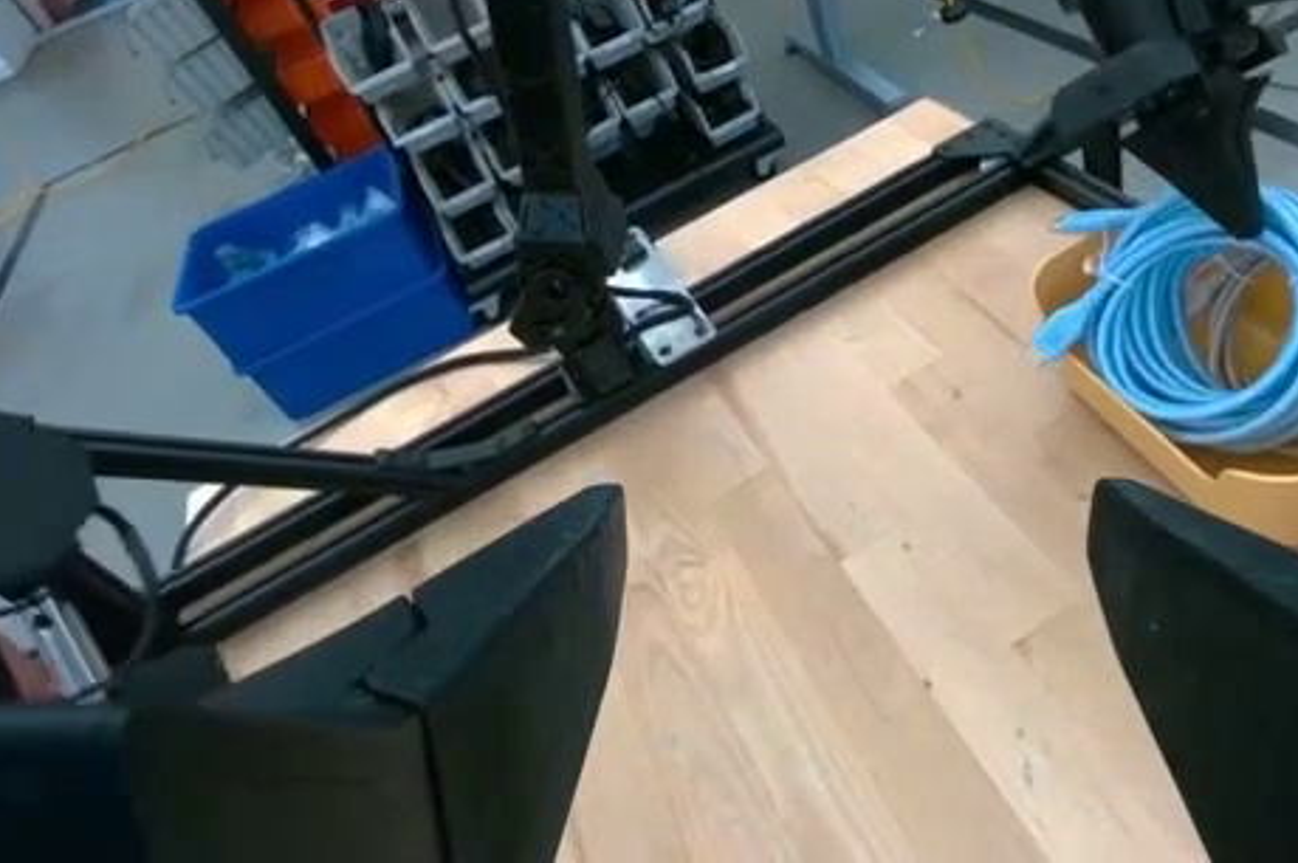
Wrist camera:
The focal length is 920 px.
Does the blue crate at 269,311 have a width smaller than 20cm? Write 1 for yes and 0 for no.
0
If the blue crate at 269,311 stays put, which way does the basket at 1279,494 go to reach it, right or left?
left
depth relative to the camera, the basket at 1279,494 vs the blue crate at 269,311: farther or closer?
closer
